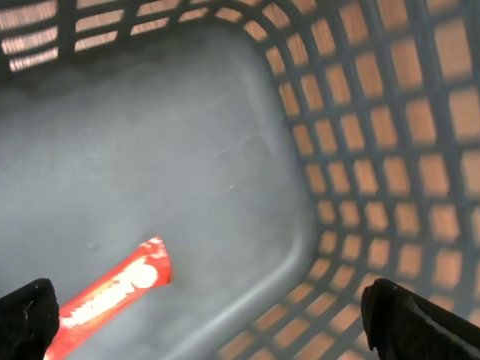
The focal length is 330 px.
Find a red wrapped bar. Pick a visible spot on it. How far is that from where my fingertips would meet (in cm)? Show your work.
Where the fingertips would meet: pixel (211, 295), depth ≈ 9.5 cm
Red wrapped bar: pixel (110, 294), depth ≈ 20.6 cm
Forward = object depth − fingertip depth = 20.6 − 9.5 = 11.1 cm
Right of the fingertips ≈ -6.6 cm
Down from the fingertips ≈ 3.9 cm
Straight-line distance = √(forward² + right² + down²) = √(11.1² + (-6.6)² + 3.9²) = 13.5 cm
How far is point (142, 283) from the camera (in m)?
0.22
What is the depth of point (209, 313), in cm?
25.5
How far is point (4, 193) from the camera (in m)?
0.19
